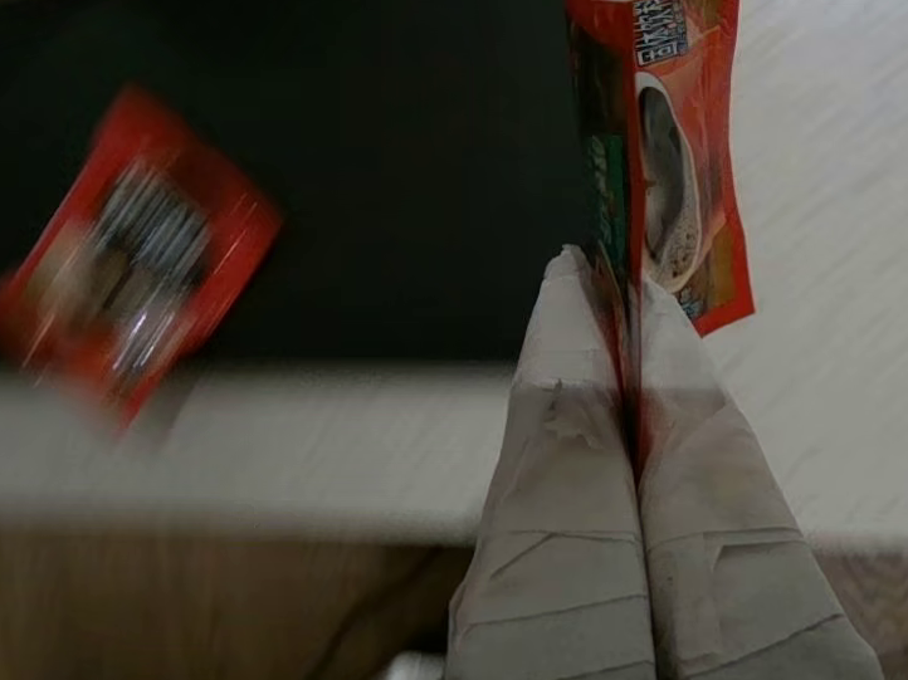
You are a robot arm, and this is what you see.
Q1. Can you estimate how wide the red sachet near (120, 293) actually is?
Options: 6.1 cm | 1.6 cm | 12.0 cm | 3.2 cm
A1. 6.1 cm

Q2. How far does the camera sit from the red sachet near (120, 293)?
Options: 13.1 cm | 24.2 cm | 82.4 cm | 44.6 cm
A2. 24.2 cm

